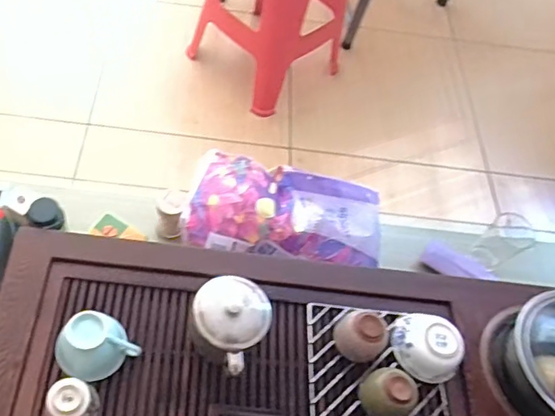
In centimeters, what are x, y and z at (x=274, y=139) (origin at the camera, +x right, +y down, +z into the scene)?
(-1.4, -19.9, 154.3)

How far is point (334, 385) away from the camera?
708mm

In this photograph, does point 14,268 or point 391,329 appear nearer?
point 14,268

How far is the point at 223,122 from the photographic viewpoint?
155.0cm

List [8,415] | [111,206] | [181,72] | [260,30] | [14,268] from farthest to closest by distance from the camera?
[181,72] > [260,30] > [111,206] > [14,268] > [8,415]

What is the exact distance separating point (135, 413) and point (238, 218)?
12.38 inches

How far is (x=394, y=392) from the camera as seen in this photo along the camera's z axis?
2.124 ft

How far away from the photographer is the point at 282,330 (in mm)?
733

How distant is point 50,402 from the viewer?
1.873 ft

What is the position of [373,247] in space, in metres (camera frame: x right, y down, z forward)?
(0.148, 0.063, 0.859)

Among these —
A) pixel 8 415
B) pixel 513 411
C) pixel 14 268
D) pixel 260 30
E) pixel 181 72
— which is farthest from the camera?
pixel 181 72

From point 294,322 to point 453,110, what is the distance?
114.4 centimetres

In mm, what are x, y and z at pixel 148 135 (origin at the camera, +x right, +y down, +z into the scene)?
(-379, -212, 1484)

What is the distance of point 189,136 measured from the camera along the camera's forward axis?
1481mm

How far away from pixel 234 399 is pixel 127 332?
170mm

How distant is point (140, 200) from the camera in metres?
0.89

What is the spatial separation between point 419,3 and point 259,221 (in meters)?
1.34

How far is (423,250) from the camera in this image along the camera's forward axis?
945 millimetres

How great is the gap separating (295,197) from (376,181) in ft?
2.47

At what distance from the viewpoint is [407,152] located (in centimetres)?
158.0

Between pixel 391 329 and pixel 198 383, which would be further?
pixel 391 329

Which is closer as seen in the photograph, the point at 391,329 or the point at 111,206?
the point at 391,329

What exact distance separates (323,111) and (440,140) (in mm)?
368
